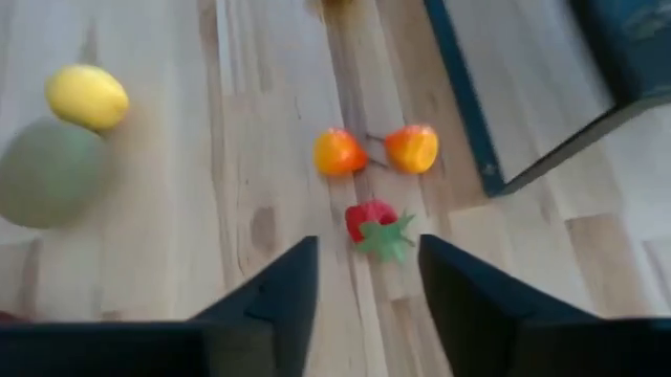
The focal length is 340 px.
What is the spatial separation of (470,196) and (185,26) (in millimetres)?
263

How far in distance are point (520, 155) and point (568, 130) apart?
41mm

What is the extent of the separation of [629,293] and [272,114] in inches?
10.37

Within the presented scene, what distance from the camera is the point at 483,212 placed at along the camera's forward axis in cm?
22.6

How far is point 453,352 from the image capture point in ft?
0.267

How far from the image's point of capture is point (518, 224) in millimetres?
223

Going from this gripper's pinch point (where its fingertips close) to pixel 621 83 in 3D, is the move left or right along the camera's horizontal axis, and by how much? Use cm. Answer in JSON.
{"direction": "right", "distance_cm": 7.6}

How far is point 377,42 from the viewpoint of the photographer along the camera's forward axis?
268 millimetres

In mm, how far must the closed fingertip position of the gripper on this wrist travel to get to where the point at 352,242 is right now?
117

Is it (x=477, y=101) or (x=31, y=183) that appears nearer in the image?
(x=31, y=183)

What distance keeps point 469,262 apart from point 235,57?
0.827 feet

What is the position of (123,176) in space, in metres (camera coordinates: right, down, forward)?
(-0.159, -0.009, 0.244)

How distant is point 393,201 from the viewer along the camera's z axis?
231 mm

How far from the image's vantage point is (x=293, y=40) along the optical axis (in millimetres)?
272

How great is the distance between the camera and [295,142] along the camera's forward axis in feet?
0.808

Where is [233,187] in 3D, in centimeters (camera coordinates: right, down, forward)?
(-7.7, 0.0, 23.8)

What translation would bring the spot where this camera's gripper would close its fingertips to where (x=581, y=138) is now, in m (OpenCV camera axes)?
(0.087, -0.039, 0.028)

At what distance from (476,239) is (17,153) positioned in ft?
0.937

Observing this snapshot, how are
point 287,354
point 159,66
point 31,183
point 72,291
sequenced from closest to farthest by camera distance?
point 287,354 < point 31,183 < point 72,291 < point 159,66

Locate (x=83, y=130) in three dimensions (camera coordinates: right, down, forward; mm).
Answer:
(-168, -38, 218)

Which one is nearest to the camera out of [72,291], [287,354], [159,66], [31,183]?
[287,354]

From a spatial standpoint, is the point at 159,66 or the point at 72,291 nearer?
the point at 72,291

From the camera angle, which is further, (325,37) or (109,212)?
(325,37)

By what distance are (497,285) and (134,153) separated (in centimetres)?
26.2

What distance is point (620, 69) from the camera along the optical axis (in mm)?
104

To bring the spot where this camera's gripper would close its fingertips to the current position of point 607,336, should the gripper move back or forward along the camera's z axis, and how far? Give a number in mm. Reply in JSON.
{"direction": "back", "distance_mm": 69}

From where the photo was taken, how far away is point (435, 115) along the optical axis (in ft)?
0.813
